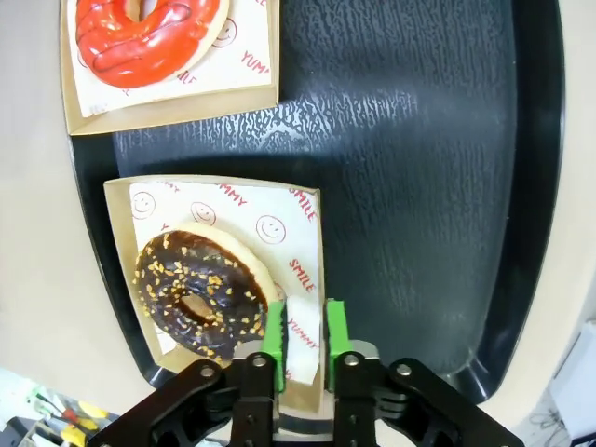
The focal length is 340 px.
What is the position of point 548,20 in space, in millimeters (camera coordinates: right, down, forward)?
(133, -112, 117)

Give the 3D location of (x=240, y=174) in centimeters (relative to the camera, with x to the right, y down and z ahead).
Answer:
(-3.4, -3.3, 19.2)

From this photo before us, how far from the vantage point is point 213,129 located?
18.4cm

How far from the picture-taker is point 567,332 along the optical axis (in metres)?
0.214

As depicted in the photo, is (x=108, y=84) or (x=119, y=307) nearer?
(x=108, y=84)

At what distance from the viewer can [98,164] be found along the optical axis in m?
0.190

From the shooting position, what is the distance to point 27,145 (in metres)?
0.211

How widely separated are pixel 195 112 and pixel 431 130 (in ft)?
0.410

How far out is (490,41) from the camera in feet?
0.474

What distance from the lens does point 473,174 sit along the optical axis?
176 mm

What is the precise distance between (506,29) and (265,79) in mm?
140

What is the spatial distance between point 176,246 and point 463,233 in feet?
0.545

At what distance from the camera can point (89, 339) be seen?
28.6 centimetres

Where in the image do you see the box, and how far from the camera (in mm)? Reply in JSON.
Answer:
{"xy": [126, 233], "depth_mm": 186}

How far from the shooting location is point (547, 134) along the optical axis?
14.4 centimetres

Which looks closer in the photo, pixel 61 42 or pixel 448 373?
pixel 61 42

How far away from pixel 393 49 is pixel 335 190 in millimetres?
85

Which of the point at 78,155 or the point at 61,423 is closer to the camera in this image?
the point at 78,155
